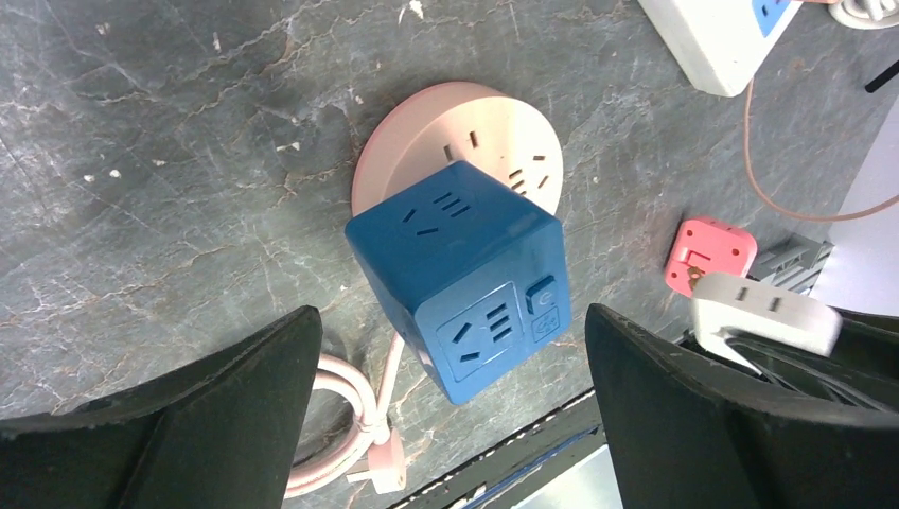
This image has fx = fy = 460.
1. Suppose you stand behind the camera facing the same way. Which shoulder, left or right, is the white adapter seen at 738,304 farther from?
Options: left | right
left
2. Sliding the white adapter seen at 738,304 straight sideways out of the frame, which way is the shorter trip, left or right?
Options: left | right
right
